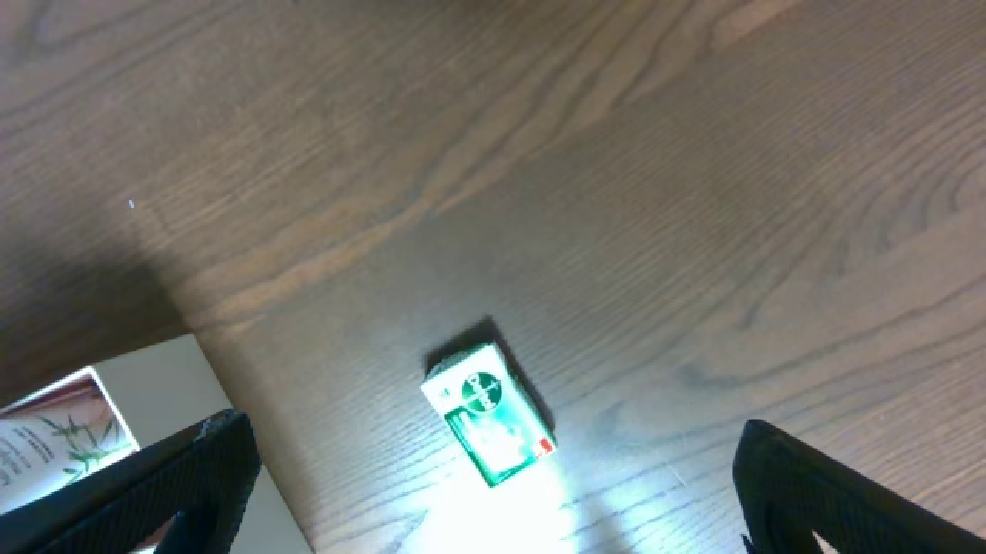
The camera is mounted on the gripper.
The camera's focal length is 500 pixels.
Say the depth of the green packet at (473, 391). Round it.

Roughly 13 in from the viewpoint.

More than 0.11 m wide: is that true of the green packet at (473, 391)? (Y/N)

N.

